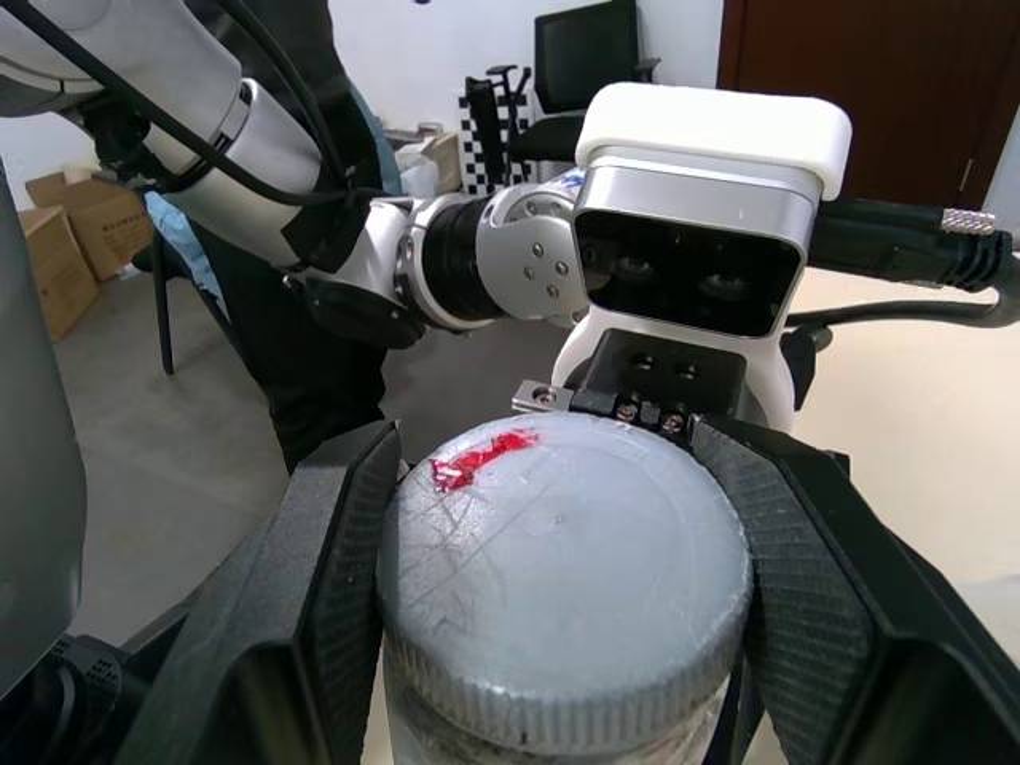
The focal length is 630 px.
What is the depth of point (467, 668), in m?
0.07
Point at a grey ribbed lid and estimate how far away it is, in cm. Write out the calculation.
Pixel: (564, 590)
Edge pixels: (378, 588), (751, 588)
Span in pixels = 751 - 378 = 373 px
Real span: about 4.4 cm
Depth = focal length * real span / span in pixels = 630 * 4.4 / 373 = 7.4 cm
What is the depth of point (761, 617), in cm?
7.5
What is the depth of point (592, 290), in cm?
15.3
